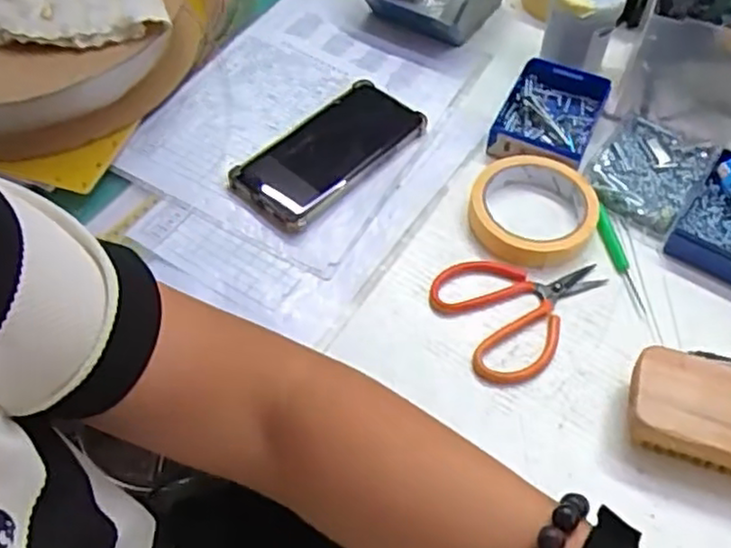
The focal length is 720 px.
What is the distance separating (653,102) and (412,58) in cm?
23.0

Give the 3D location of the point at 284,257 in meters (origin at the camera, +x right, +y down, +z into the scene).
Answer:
(-0.062, -0.013, 0.552)

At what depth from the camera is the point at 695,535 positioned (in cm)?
42.8

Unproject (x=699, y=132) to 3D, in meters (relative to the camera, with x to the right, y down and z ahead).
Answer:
(0.295, -0.125, 0.636)

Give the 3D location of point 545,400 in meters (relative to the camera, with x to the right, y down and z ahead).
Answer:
(0.120, 0.084, 0.480)

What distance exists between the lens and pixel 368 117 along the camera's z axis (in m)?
0.642

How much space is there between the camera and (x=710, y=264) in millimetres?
541

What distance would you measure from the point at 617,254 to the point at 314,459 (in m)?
0.314

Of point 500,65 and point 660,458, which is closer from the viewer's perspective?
point 660,458

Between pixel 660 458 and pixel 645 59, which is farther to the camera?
pixel 645 59

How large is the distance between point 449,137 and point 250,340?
0.349 metres

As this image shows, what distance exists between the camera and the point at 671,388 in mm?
443

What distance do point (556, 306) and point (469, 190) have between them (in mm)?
127

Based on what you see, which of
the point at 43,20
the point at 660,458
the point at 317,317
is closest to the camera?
the point at 660,458

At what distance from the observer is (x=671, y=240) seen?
55.5 centimetres

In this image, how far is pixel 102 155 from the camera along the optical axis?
588mm

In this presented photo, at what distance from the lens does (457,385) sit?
480 millimetres

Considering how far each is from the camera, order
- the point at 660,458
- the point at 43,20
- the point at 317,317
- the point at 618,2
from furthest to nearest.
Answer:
the point at 618,2, the point at 43,20, the point at 317,317, the point at 660,458

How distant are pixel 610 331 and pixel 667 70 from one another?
247 millimetres

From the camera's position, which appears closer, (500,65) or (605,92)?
(605,92)

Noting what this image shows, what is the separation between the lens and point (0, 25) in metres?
0.571

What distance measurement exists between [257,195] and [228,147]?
0.063 meters

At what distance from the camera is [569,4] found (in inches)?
25.10
